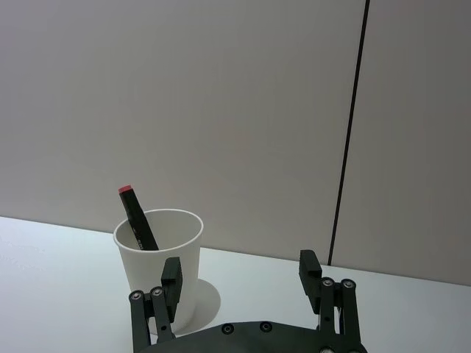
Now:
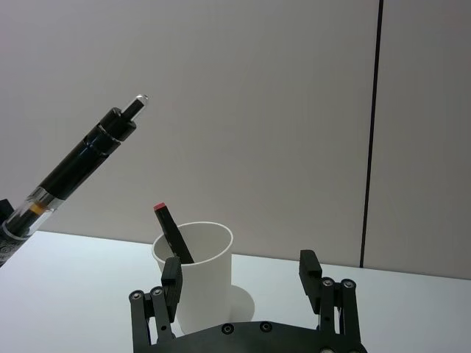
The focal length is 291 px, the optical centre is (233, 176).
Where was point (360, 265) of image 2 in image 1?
[329, 263]
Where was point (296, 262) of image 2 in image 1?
[265, 258]
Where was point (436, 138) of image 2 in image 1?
[409, 140]
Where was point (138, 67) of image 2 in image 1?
[113, 40]
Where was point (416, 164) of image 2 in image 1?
[389, 165]
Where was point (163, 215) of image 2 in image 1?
[128, 198]
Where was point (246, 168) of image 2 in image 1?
[221, 157]
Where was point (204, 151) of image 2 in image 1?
[177, 137]
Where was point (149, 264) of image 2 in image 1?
[109, 254]
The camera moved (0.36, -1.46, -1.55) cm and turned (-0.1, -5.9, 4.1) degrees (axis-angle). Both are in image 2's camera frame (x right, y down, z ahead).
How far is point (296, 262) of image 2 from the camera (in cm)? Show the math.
Same point in image 1: (265, 258)
Lens distortion: small
Corrected for the turn = (265, 258) rotated by (0.1, 5.9, -4.1) degrees = (302, 255)
Parallax in y = 255 - 262 = -7 px, too small to triangulate
Depth by eye ≈ 45.0 cm
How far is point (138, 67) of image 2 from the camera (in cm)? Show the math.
Same point in image 1: (113, 40)
Lens distortion: small
Corrected for the turn = (113, 40) rotated by (0.1, 5.9, -4.1) degrees = (138, 52)
Parallax in y = 52 - 67 = -15 px
Pixels from centre = 52 - 176 = -124 px
Depth = (focal length * move down - pixels from centre * move ahead) / parallax = (291 * (-1.46) - (-124) * (-1.55)) / (-15) = (-424.86 - 192.2) / (-15) = -617.06 / (-15) = 41.1 cm
